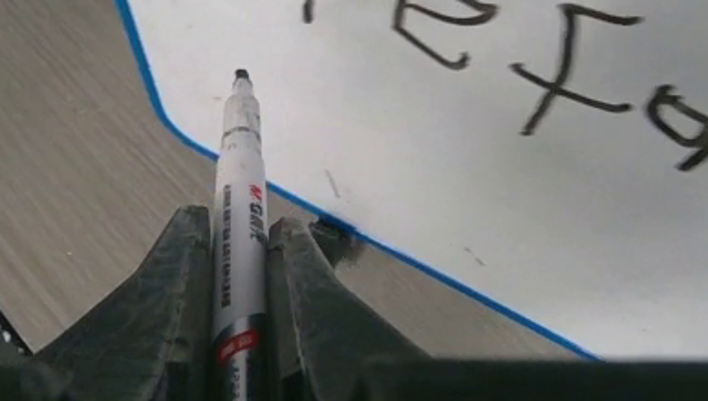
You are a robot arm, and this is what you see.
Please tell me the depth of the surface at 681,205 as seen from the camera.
8.2 inches
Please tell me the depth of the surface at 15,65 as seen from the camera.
15.3 inches
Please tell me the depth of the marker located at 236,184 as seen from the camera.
5.6 inches
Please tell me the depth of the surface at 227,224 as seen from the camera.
5.2 inches
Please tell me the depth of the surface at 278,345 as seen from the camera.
3.9 inches
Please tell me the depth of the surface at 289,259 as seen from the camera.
4.6 inches
